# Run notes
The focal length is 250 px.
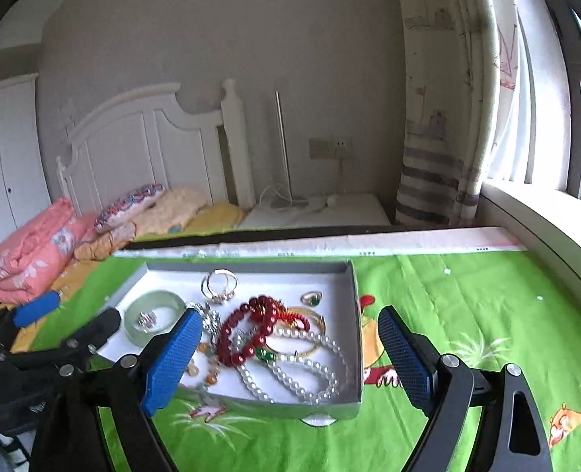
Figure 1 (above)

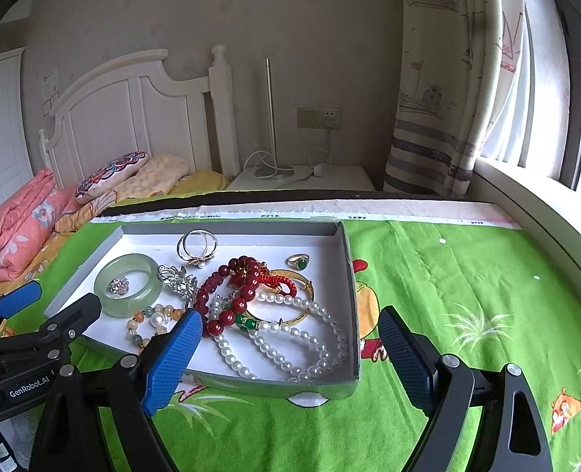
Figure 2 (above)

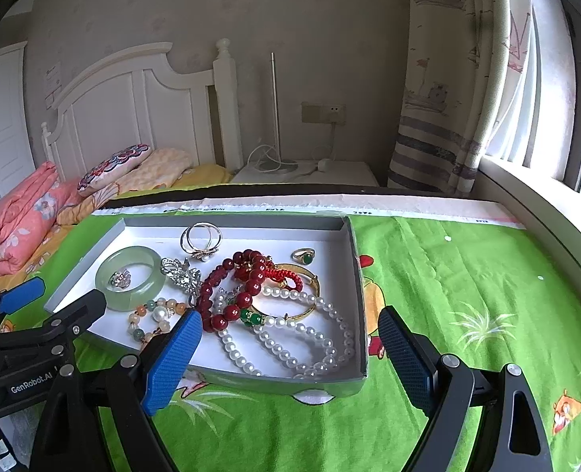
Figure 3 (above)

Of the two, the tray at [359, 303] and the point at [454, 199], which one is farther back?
the point at [454, 199]
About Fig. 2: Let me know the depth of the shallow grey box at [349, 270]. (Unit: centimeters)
19.1 cm
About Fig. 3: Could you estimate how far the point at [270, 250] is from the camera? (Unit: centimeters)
25.3 cm
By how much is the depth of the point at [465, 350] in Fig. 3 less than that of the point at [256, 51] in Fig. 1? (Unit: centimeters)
67.7 cm
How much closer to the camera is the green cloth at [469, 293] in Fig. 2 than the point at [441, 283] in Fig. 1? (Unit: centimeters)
6.7 cm
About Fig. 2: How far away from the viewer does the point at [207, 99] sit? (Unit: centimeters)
87.8 cm
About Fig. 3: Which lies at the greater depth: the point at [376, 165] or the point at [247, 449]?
the point at [376, 165]
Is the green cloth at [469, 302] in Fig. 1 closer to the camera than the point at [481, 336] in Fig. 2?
nope
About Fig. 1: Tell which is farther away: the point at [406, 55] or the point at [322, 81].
the point at [322, 81]
